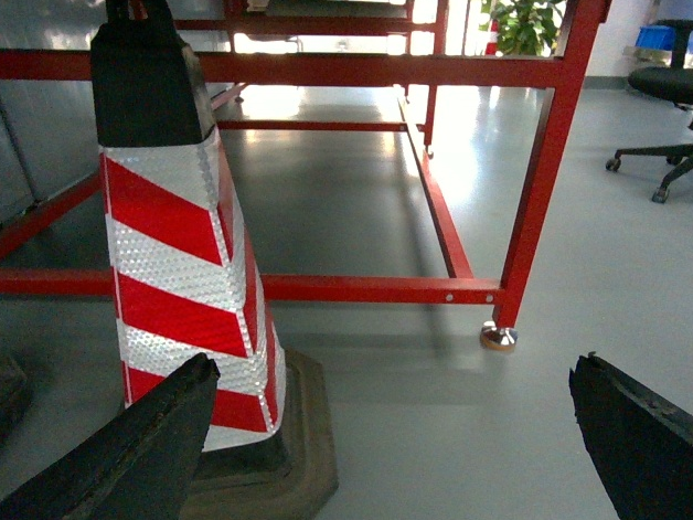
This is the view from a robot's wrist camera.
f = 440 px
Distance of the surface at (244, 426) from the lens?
0.602 m.
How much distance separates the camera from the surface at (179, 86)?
0.435 m.
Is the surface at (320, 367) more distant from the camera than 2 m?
No.
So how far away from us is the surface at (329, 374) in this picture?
0.866 m.
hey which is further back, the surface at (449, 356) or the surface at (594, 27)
The surface at (449, 356).
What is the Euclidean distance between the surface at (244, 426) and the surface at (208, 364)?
0.556 m.
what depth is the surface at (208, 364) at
0.097 m.
